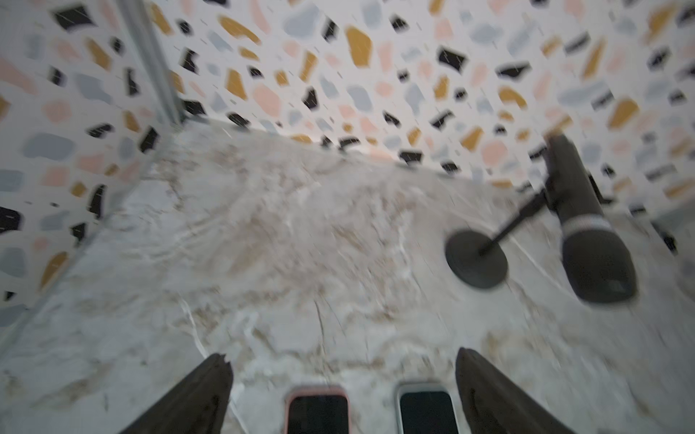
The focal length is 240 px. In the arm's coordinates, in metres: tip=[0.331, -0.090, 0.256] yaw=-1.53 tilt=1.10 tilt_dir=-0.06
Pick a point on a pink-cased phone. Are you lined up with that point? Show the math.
Pink-cased phone: at (312, 391)
Where the gripper would land if it went straight down: (303, 395)
Offset right in the image: about 0.011 m
Offset up in the image: about 0.005 m
Image right, in the arm's axes = (cos(yaw), sin(yaw)) = (cos(-1.53), sin(-1.53)) = (0.041, -0.999)
Image up, in the arm's axes = (-sin(yaw), cos(yaw)) = (0.999, 0.041)
Move = offset right * image right + offset up * image up = 0.011 * (0.041, -0.999) + 0.005 * (0.999, 0.041) = (0.005, -0.011) m
Target = tip + move = (0.331, -0.090) + (0.005, -0.011) = (0.336, -0.101) m
Length of the move = sqrt(0.005^2 + (-0.011)^2) = 0.012 m
Lined up (within 0.02 m)? 0.012 < 0.02, so yes
